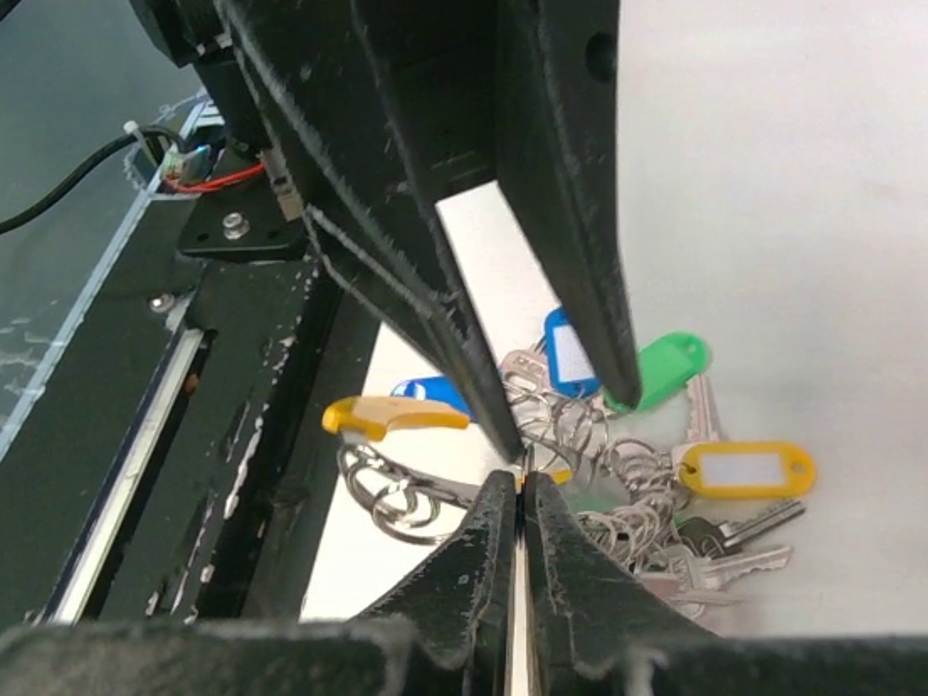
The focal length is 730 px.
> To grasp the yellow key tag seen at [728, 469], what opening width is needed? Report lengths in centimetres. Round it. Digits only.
2
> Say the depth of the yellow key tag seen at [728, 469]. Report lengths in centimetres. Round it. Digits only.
27
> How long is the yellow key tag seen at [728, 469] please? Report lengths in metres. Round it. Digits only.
0.05
